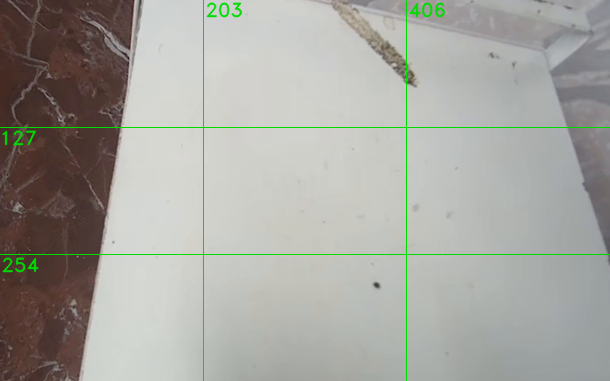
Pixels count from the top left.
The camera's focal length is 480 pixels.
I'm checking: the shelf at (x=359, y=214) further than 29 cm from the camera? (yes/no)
no
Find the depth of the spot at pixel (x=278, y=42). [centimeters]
20.6
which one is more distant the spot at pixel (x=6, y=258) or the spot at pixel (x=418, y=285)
spot at pixel (x=6, y=258)
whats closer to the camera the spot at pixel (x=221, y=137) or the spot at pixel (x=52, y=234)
spot at pixel (x=221, y=137)
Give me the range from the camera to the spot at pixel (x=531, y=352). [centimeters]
19.3
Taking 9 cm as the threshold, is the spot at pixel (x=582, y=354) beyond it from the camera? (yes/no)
yes
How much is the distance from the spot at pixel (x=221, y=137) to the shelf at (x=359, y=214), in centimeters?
5.7
